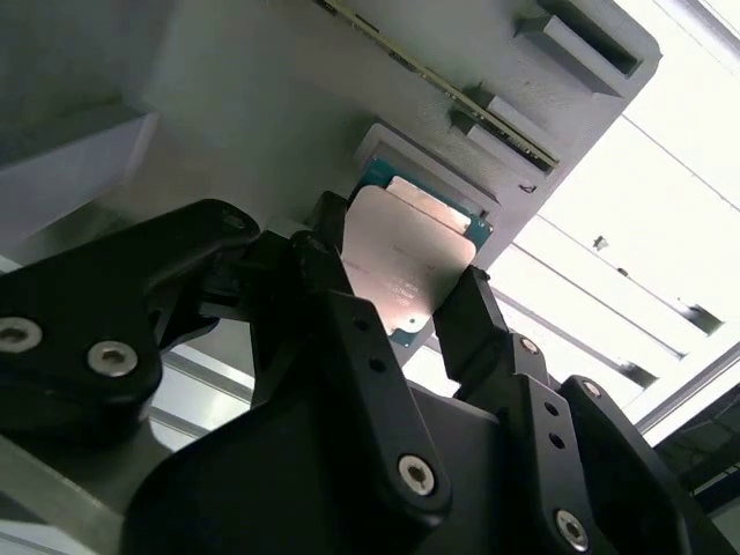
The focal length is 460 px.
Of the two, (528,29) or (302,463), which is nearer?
(302,463)

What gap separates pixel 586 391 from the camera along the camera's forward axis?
0.354 feet

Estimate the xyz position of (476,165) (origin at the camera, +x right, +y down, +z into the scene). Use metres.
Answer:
(0.041, -0.042, 0.174)

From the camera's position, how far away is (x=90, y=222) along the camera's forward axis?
186mm

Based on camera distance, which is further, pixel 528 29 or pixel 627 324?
pixel 627 324

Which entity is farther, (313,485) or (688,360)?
(688,360)

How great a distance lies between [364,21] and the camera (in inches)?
5.85

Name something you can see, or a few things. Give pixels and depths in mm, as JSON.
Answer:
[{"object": "cpu", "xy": [407, 256], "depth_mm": 143}]

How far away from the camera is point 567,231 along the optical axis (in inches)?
7.65

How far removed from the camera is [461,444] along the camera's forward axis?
0.262ft

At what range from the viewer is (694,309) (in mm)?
213

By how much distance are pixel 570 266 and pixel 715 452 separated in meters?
1.62

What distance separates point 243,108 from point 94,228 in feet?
0.27

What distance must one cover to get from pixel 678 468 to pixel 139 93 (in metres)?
1.79

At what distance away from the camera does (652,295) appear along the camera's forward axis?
0.21m

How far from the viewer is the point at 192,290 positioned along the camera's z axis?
9.9 cm

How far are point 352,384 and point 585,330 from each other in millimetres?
181

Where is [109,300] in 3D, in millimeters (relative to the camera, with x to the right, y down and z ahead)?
(-41, 4, 71)
